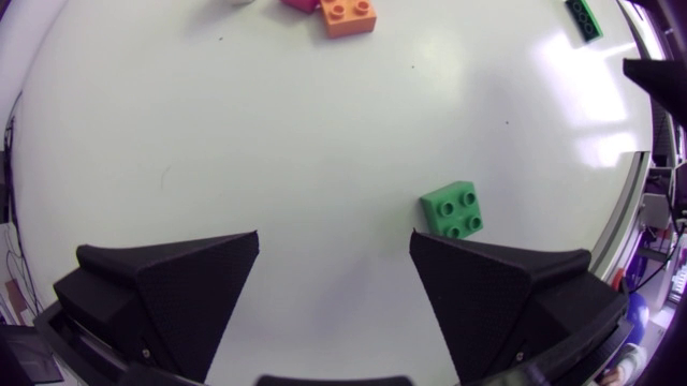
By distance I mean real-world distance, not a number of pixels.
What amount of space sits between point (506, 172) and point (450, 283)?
11.8 centimetres

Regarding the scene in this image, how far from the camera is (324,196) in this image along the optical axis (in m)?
0.150

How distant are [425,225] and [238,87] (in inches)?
6.09

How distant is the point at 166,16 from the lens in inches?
5.88

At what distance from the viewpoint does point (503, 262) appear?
0.049 m

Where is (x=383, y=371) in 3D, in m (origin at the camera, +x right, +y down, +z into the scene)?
(0.043, 0.164, 0.151)

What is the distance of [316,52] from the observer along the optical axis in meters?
0.148

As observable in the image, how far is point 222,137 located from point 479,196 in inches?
7.09

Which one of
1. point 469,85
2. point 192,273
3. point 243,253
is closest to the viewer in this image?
point 192,273

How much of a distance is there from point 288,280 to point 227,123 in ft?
0.370

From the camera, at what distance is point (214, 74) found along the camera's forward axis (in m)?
0.150

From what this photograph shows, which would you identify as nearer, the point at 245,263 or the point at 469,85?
the point at 245,263

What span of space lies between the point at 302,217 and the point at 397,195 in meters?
0.061

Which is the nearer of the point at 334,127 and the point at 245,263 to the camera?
the point at 245,263

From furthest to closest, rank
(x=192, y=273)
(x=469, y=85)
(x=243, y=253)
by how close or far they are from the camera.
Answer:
(x=469, y=85) > (x=243, y=253) > (x=192, y=273)

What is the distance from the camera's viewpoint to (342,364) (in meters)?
0.151

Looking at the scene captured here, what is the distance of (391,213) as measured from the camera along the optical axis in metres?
0.149

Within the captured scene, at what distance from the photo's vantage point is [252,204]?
0.151m

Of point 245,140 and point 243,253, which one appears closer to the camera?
point 243,253

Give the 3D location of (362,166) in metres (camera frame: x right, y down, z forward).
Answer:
(0.019, -0.005, 0.149)

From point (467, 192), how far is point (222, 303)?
136 millimetres

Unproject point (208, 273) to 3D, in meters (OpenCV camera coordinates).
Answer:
(-0.041, 0.033, 0.070)

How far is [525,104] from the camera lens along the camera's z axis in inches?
5.71
